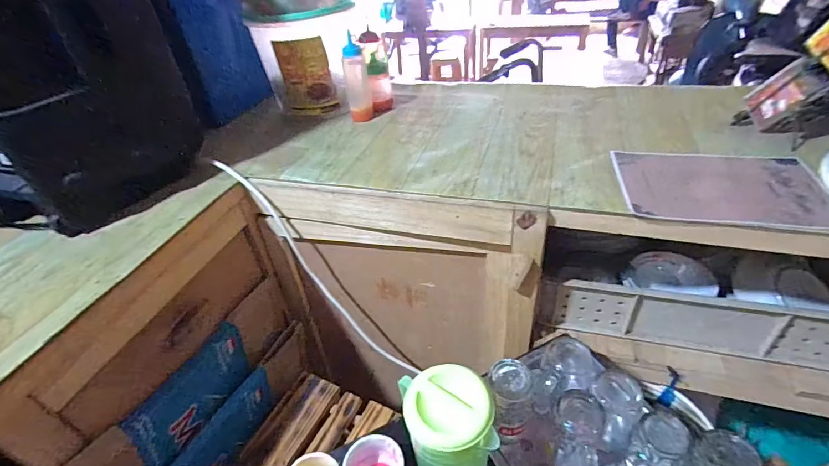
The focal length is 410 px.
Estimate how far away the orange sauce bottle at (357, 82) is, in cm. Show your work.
Endpoints: (347, 30), (364, 122)
Real size ≈ 22.2 cm
Size in the image = √((364 − 347)² + (122 − 30)²) = 94 px
Distance = focal length × real size ÷ size in the image = 410 × 22.2 ÷ 94 = 96.8 cm
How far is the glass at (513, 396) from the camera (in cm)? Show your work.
Endpoints: (503, 358), (517, 442)
Real size ≈ 13.3 cm
Size in the image = √((517 − 503)² + (442 − 358)²) = 85 px
Distance = focal length × real size ÷ size in the image = 410 × 13.3 ÷ 85 = 64.2 cm
